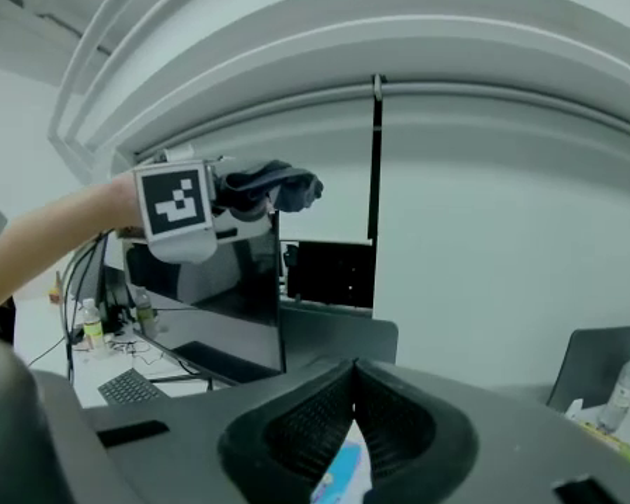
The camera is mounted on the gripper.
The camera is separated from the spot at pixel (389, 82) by 626 mm.
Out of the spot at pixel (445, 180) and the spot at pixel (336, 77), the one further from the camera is the spot at pixel (336, 77).
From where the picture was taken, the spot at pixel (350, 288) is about 740 mm away.
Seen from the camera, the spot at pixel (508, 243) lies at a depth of 490 mm.
